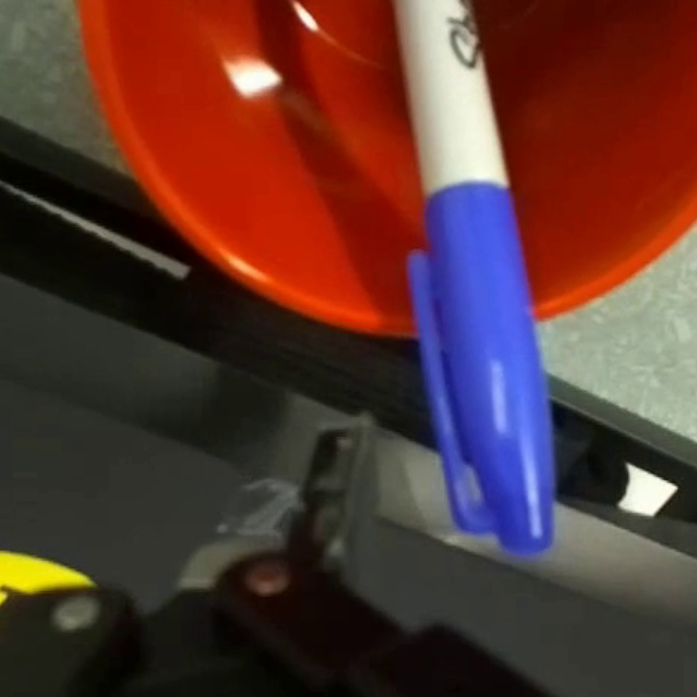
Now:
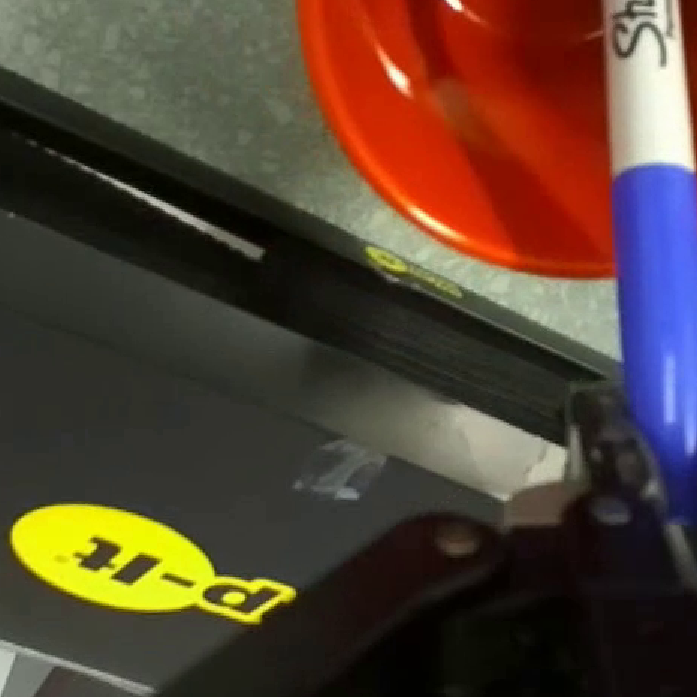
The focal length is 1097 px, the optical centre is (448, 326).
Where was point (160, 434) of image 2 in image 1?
[65, 472]
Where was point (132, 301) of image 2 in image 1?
[26, 325]
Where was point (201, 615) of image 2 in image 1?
hidden
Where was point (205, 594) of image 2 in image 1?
hidden
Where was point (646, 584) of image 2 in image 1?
on the gripper
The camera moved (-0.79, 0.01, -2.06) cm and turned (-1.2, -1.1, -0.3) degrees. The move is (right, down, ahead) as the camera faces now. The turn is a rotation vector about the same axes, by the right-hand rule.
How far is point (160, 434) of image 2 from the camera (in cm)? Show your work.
Same point in image 1: (65, 472)
Lens distortion: small
Corrected for the turn = (65, 472) rotated by (1.2, 1.1, 0.3) degrees = (89, 446)
Disparity in x = 89 − 160 = -71 px
Pixels from centre = 89 − 448 = -359 px
Depth = (focal length × move right − pixels from centre × move ahead) / disparity = (1097 × (-0.79) − (-359) × (-2.06)) / (-71) = (-866.63 − 739.54) / (-71) = -1606.17 / (-71) = 22.6 cm
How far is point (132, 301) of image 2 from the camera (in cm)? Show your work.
Same point in image 1: (26, 325)
Lens distortion: small
Corrected for the turn = (26, 325) rotated by (1.2, 1.1, 0.3) degrees = (50, 300)
Disparity in x = 50 − 132 = -82 px
Pixels from centre = 50 − 448 = -398 px
Depth = (focal length × move right − pixels from centre × move ahead) / disparity = (1097 × (-0.79) − (-398) × (-2.06)) / (-82) = (-866.63 − 819.88) / (-82) = -1686.51 / (-82) = 20.6 cm
